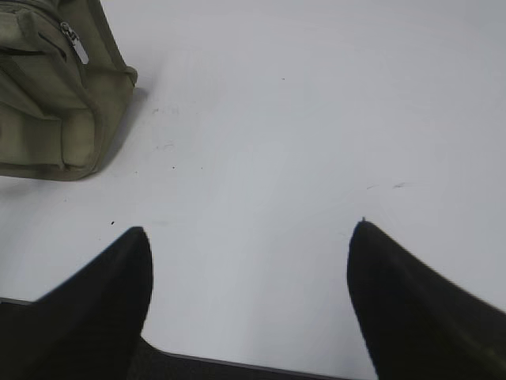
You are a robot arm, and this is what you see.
From fingertips to the zipper at x=73, y=37, what's the distance (m)? 0.288 metres
